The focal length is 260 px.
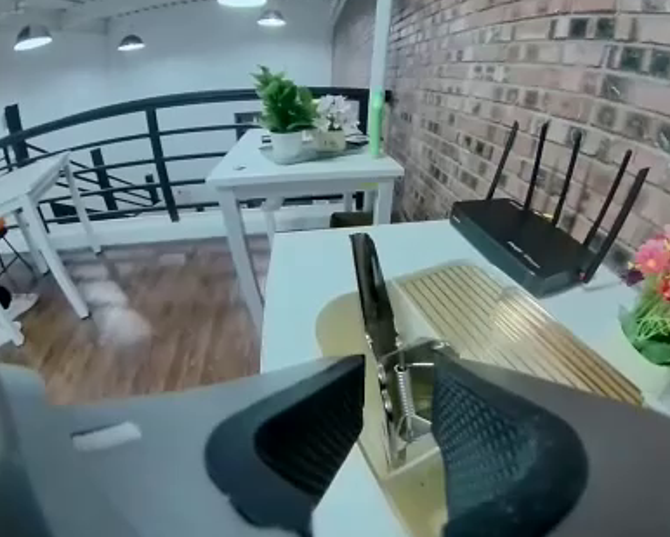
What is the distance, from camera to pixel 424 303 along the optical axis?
6.76 inches

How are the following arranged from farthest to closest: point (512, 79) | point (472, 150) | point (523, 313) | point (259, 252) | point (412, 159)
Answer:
point (259, 252) > point (412, 159) > point (472, 150) > point (512, 79) > point (523, 313)

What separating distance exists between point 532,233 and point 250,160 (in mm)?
838

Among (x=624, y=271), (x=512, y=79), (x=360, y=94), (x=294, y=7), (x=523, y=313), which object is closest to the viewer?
(x=523, y=313)

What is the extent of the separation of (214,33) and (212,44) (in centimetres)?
17.0

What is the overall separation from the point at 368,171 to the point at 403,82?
35.03 inches

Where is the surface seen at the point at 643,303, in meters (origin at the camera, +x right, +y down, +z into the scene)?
(0.282, 0.046, 0.142)

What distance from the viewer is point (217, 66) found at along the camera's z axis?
3.585 meters

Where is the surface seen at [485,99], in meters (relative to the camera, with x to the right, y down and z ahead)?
(0.432, -0.510, 0.601)

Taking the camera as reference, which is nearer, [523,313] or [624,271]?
[523,313]

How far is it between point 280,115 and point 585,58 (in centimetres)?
79.2

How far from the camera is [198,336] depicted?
4.683 ft

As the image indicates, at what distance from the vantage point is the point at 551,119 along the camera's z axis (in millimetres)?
393

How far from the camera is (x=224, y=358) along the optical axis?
1.310 metres

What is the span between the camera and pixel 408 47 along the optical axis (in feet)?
3.446

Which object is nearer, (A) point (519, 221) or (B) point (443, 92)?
(A) point (519, 221)

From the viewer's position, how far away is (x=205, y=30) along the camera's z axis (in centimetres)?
318.3

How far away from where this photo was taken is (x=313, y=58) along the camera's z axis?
12.220 ft

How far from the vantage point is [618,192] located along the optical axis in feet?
0.919

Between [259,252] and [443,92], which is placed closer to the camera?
[443,92]

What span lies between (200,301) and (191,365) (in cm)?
44.7

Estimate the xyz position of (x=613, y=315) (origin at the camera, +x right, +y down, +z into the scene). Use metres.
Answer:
(0.400, 0.087, 0.251)

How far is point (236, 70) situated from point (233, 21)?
797 mm
